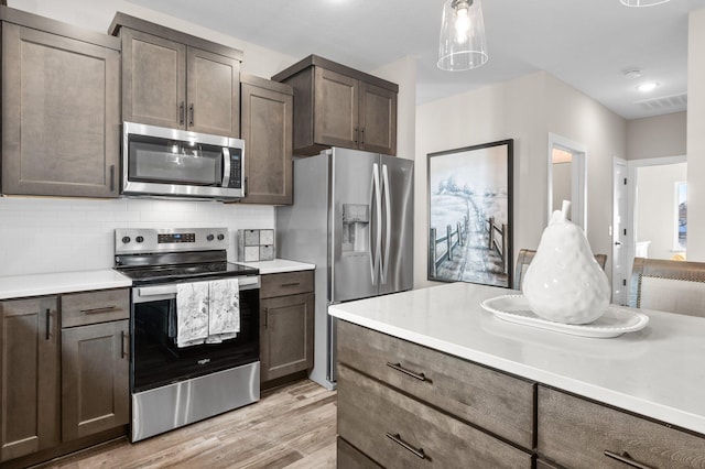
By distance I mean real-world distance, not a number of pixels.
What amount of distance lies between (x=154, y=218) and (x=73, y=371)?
1.15 m

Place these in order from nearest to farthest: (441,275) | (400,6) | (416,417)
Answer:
(416,417), (400,6), (441,275)

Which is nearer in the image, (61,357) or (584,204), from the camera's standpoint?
(61,357)

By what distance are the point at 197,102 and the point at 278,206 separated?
1.07 metres

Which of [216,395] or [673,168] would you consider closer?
[216,395]

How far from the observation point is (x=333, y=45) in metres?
3.42

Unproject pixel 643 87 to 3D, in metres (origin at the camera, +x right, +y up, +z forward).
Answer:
(3.32, 1.68, 4.51)

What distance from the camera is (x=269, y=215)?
3445mm

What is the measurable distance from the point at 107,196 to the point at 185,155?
525 millimetres

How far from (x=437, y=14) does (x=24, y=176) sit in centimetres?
283

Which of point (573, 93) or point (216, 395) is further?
point (573, 93)

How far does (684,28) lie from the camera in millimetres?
3164

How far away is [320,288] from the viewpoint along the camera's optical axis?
117 inches

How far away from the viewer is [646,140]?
18.7ft

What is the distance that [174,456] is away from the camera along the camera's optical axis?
2072 millimetres

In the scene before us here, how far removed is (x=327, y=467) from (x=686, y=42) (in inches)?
172

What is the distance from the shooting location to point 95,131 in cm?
231

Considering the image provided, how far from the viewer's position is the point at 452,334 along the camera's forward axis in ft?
3.63

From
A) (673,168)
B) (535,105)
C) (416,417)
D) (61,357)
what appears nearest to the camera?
(416,417)

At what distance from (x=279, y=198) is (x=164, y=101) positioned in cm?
104

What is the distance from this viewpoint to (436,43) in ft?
11.1

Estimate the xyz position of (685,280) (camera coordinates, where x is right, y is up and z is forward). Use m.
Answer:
(1.24, -0.17, 1.47)

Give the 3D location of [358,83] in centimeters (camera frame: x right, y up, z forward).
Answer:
(5, 130, 339)
